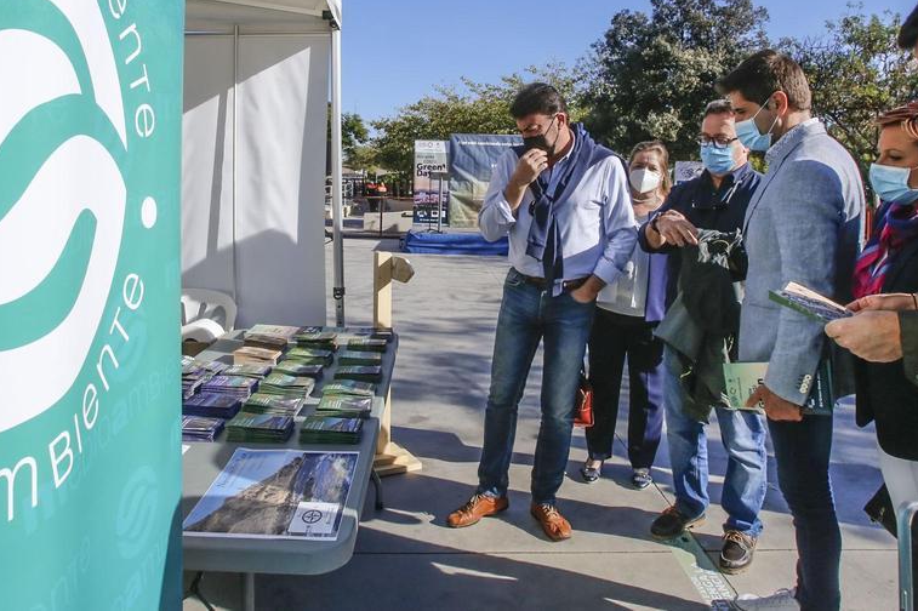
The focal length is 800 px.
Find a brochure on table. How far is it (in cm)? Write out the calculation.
Location: (275, 496)
Edges: (187, 515), (352, 480)
Apparent size = sqrt((352 - 187)^2 + (515 - 480)^2) = 169 px
Physical size: about 30.7 cm
Distance from the camera = focal length * physical size / apparent size = 800 * 30.7 / 169 = 145.3 cm
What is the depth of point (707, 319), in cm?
199.3
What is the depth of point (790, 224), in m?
1.599
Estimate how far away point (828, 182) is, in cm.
157.6
